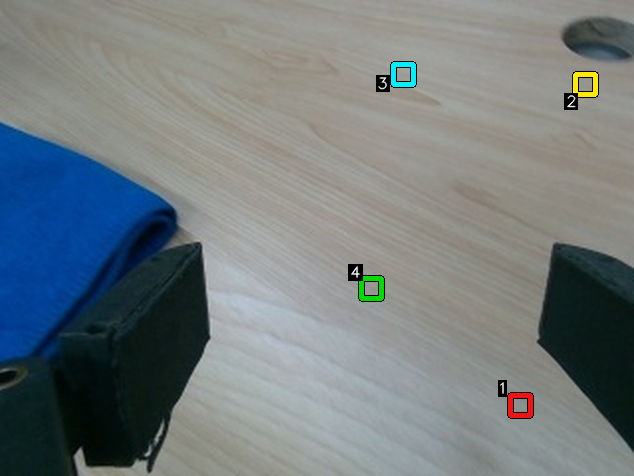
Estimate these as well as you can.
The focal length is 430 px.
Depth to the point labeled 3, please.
26.5 cm.

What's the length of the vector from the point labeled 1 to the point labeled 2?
19.1 cm.

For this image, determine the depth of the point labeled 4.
18.4 cm.

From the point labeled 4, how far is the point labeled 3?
15.1 cm.

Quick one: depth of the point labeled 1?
14.9 cm.

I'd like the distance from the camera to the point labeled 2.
23.8 cm.

